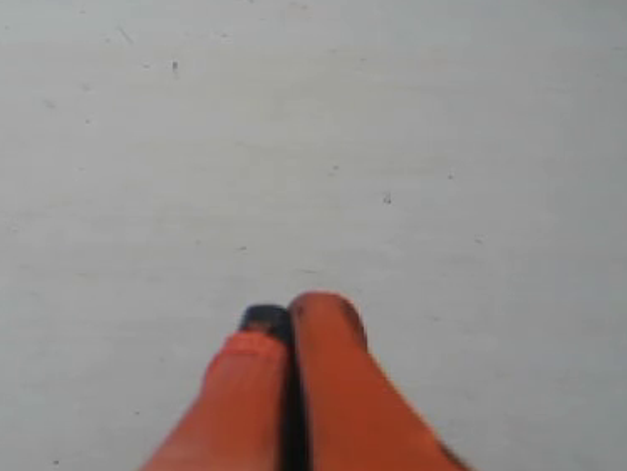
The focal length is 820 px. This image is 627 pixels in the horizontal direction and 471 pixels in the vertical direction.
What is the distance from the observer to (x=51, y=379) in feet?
1.10

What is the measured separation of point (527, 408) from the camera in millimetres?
332

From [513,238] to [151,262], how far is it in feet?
0.57

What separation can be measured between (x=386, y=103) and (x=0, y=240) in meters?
0.23

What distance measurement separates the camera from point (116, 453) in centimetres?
31.2

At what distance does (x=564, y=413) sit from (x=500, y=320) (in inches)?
1.89

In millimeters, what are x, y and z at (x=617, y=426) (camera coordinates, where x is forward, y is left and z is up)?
(327, -114, -71)

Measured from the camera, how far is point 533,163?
0.45 m

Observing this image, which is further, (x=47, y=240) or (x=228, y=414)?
(x=47, y=240)

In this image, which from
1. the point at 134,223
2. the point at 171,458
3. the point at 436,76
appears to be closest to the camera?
the point at 171,458

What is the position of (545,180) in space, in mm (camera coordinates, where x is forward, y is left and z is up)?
(437, -121, 29)

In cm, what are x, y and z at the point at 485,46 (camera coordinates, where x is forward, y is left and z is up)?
(54.5, -11.5, 12.6)

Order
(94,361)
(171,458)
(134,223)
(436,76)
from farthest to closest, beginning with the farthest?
(436,76), (134,223), (94,361), (171,458)

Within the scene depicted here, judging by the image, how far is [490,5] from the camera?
23.23 inches

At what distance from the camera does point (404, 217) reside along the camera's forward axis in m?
0.41

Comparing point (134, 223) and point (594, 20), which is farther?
point (594, 20)

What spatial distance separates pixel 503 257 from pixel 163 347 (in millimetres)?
162

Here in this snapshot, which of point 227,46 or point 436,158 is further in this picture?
point 227,46

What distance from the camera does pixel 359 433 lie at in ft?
0.28

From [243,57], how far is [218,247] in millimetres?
181

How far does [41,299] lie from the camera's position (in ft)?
1.20

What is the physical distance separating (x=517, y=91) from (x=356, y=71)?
99mm

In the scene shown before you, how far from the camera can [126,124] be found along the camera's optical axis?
468 millimetres
